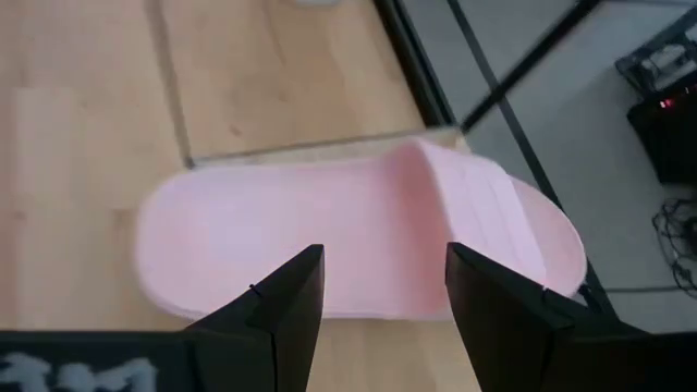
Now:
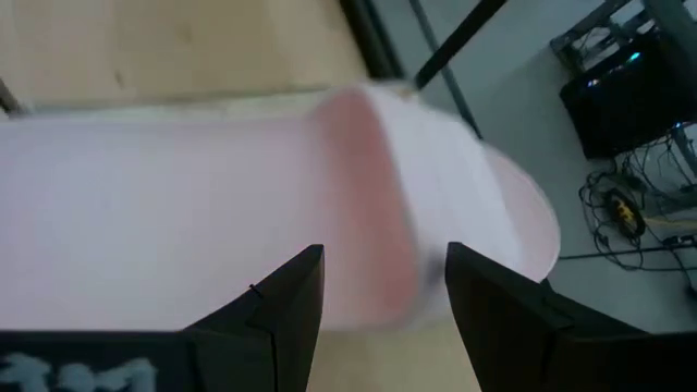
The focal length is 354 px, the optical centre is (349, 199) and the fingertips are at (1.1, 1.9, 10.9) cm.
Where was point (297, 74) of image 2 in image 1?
[365, 124]
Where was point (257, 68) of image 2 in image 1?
[334, 120]
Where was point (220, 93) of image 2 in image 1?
[307, 141]
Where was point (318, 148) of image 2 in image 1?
[381, 187]
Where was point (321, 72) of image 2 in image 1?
[383, 121]
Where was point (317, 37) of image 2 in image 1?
[380, 91]
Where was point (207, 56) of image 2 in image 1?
[298, 111]
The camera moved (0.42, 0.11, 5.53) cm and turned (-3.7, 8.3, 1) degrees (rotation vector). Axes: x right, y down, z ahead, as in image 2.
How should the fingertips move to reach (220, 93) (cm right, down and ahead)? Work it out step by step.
Match in image 1: (307, 141)
Lens distortion: small
Without the rotation = (307, 141) rotated by (3.7, -8.3, -1) degrees = (252, 116)
Shift in x = 252 - 220 = 32 px
Pixels from centre = 252 - 349 = -97 px
Depth = (focal length * move right - pixels from centre * move ahead) / shift = (354 * 0.42 - (-97) * 5.53) / 32 = (148.68 - (-536.41)) / 32 = 685.09 / 32 = 21.4 cm
Right of the camera = (x - centre x) * depth / focal length = (220 - 349) * 21.4 / 354 = -7.8 cm
Down from the camera = (y - centre y) * depth / focal length = (93 - 199) * 21.4 / 354 = -6.4 cm
Offset = (right, down, depth) - fingertips = (-7.8, -6.4, 21.4) - (1.1, 1.9, 10.9) = (-8.9, -8.3, 10.5) cm
Between the fingers? no
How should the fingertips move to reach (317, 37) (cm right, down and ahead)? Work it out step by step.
Match in image 1: (380, 91)
Lens distortion: small
Without the rotation = (380, 91) rotated by (3.7, -8.3, -1) degrees = (327, 66)
Shift in y = 66 - 37 = 29 px
Pixels from centre = 66 - 199 = -133 px
Depth = (focal length * move down - pixels from centre * move ahead) / shift = (354 * 0.11 - (-133) * 5.53) / 29 = (38.94 - (-735.49)) / 29 = 774.43 / 29 = 26.7 cm
Right of the camera = (x - centre x) * depth / focal length = (317 - 349) * 26.7 / 354 = -2.4 cm
Down from the camera = (y - centre y) * depth / focal length = (37 - 199) * 26.7 / 354 = -12.2 cm
Offset = (right, down, depth) - fingertips = (-2.4, -12.2, 26.7) - (1.1, 1.9, 10.9) = (-3.5, -14.1, 15.8) cm
Between the fingers? no
